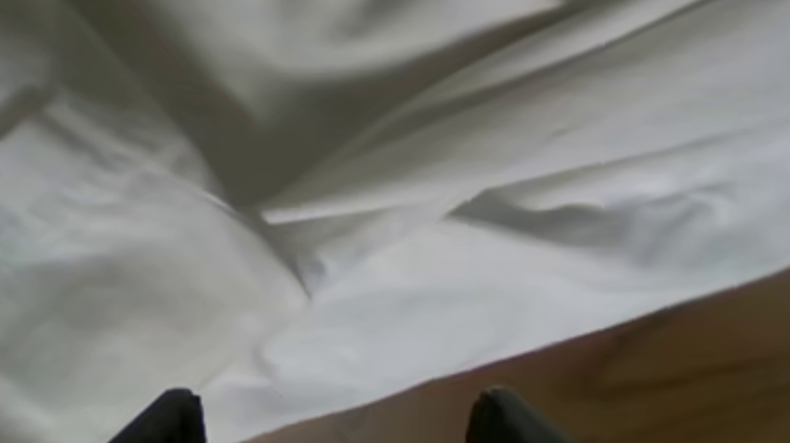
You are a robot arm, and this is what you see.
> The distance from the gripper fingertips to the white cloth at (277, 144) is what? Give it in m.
Looks like 0.10 m.
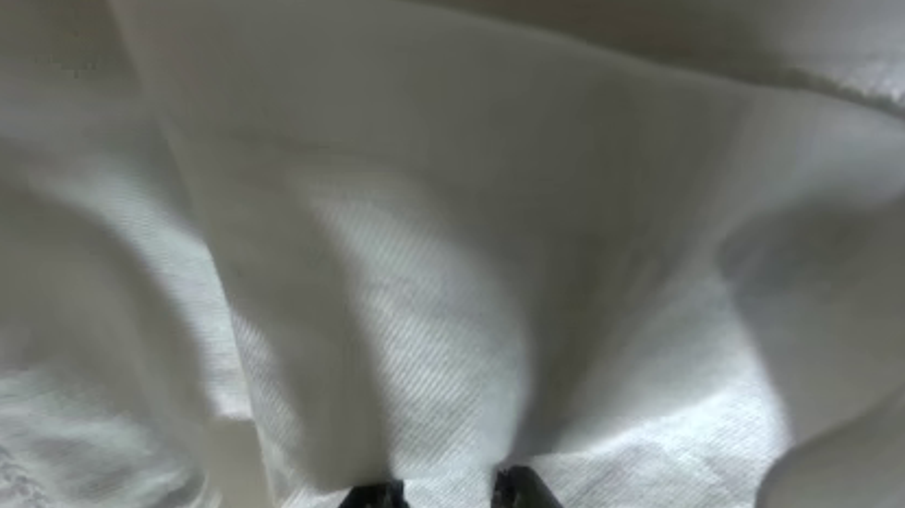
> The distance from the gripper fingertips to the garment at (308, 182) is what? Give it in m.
Looks like 0.05 m.
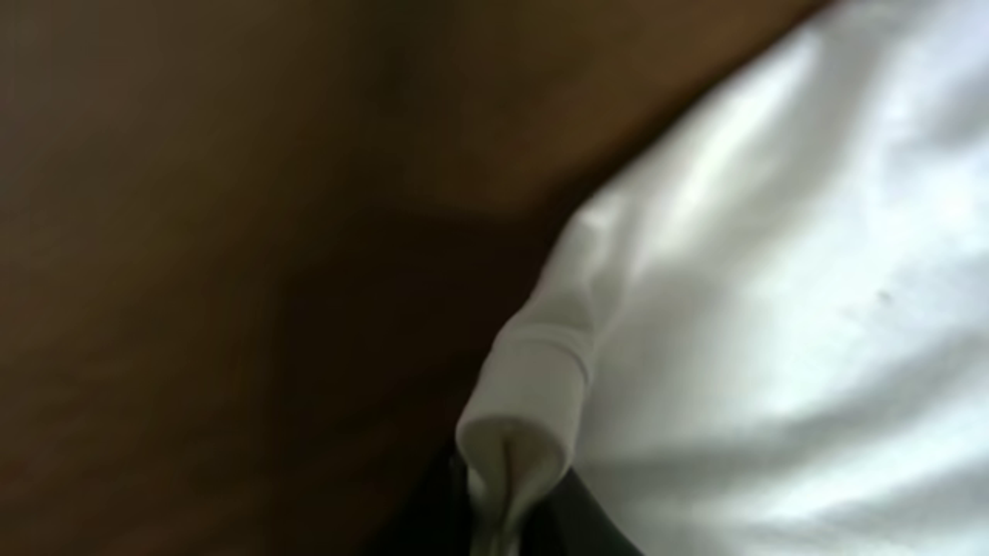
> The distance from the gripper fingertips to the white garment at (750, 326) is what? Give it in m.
Looks like 0.06 m.
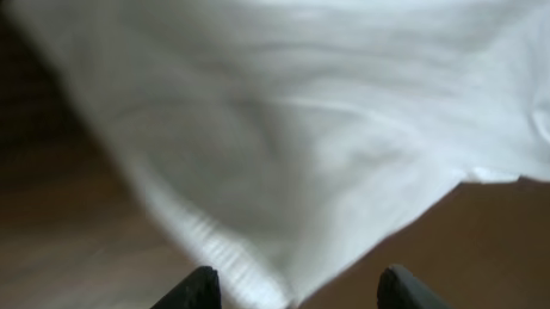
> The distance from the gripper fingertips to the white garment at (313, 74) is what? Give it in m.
Looks like 0.09 m.
